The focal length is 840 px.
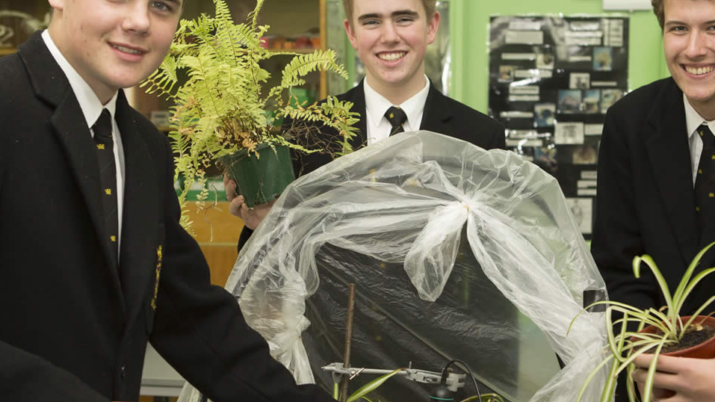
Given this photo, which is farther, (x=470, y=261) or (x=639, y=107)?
(x=639, y=107)

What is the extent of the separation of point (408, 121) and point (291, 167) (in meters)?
0.65

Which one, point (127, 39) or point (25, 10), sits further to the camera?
point (25, 10)

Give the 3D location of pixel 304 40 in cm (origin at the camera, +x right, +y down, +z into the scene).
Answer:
(-23, -71, 372)

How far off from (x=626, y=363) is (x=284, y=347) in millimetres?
551

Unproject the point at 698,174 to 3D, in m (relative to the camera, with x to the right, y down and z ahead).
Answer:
(0.69, -0.05, 1.65)

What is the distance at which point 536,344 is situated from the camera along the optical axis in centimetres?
143

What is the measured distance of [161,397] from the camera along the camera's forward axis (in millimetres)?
2194

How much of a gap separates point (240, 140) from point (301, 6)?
244cm

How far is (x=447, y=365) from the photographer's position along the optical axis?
128cm

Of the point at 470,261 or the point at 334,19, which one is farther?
the point at 334,19

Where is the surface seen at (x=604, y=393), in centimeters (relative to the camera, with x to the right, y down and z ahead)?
(31, 24, 104)

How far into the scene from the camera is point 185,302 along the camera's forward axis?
4.11ft

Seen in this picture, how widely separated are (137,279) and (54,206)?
145 mm

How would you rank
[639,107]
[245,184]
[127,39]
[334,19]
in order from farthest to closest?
[334,19] → [639,107] → [245,184] → [127,39]

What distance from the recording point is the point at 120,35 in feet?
3.52

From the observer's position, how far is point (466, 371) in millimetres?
1371

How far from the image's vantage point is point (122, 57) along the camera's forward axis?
109 centimetres

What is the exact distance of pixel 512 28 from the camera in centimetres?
392

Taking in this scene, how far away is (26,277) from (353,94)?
3.81ft

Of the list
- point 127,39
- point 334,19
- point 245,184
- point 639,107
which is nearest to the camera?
point 127,39

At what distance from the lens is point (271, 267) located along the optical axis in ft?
4.31

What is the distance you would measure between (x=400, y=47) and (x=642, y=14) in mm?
2314
